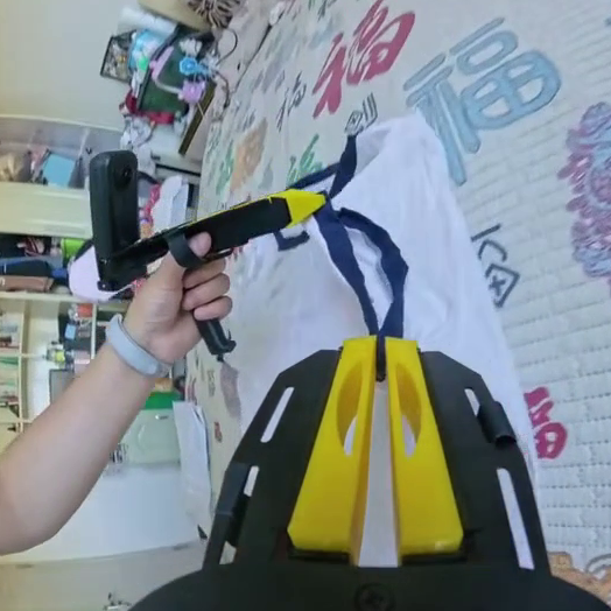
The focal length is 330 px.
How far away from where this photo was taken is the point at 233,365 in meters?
0.582

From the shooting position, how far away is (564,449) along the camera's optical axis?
130 millimetres

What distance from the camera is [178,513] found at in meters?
2.427

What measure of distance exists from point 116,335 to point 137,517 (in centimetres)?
290.7

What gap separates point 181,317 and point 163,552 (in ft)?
9.847

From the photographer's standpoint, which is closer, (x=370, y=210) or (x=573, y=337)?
(x=573, y=337)

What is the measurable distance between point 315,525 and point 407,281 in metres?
0.206

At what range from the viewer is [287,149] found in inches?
19.31

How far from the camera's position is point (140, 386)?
28.3 cm

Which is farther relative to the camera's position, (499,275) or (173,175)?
(173,175)

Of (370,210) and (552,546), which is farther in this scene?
(370,210)

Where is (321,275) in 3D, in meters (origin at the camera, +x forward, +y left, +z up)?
(0.360, -0.017, 0.033)

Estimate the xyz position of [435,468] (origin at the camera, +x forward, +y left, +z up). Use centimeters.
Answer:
(6.3, -2.8, -3.6)

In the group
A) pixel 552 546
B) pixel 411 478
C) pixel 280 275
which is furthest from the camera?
pixel 280 275

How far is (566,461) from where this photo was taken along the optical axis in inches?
5.02

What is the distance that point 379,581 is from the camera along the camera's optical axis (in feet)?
0.133

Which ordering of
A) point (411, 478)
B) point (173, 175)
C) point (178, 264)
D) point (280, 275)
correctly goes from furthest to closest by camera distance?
point (173, 175) > point (280, 275) > point (178, 264) > point (411, 478)

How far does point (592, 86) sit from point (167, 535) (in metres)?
3.332

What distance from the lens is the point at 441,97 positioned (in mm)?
242

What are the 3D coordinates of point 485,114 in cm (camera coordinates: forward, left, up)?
(20.3, -12.7, 15.1)

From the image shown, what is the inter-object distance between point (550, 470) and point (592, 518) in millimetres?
39

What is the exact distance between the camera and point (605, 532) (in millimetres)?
95

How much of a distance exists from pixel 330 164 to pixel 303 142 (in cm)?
10.4
